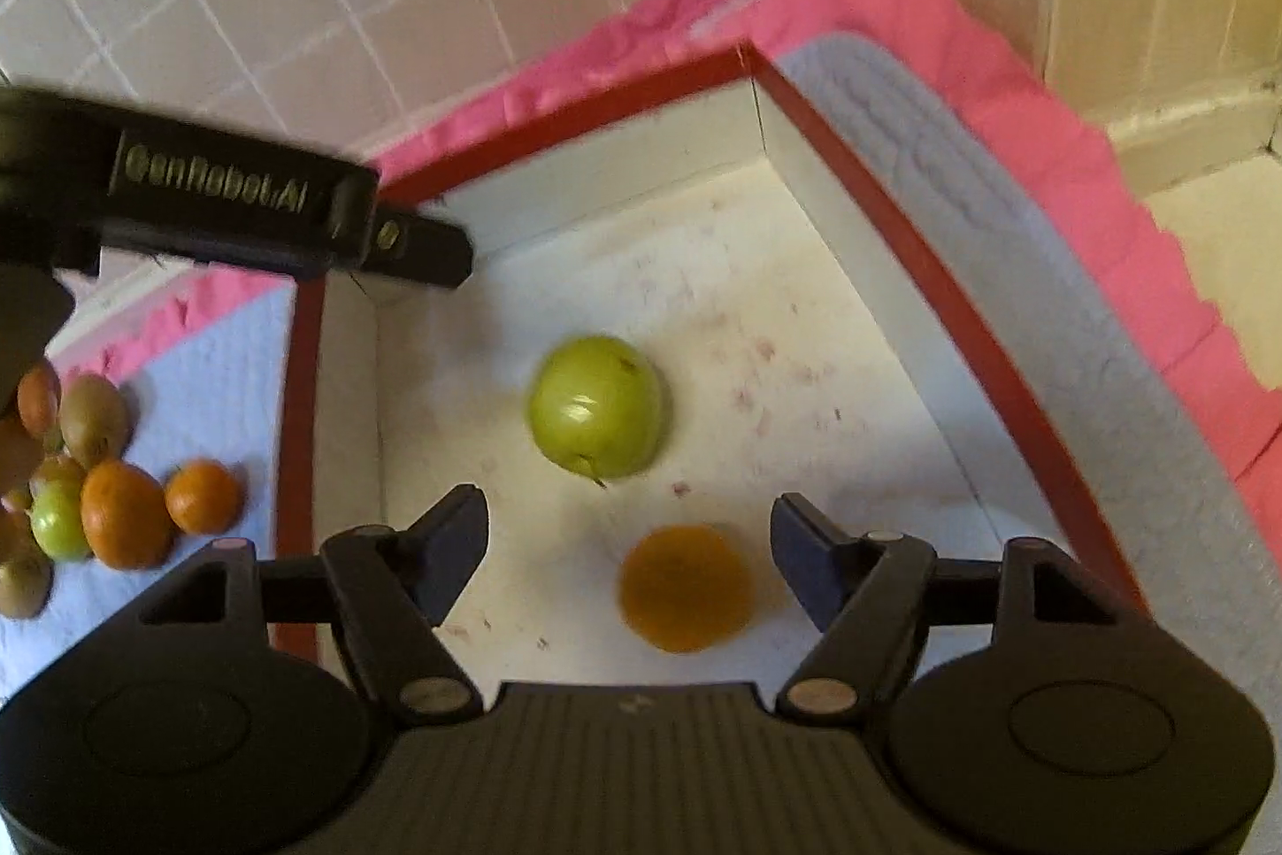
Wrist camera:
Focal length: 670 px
> Which is the more faraway one, the pale quilted mat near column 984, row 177 or the blurred orange?
pale quilted mat
> Compute the norm of the vector from the box near column 940, row 283 to the pink frill near column 1116, row 212. (in inches)
4.7
> How far away does the green fruit sit from the point where this was shot, in inches?
9.0
> Measure the green fruit near column 596, row 407 to the pale quilted mat, straight line. (in inches)
7.9
> What's the depth to the pink frill, in inches?
9.3
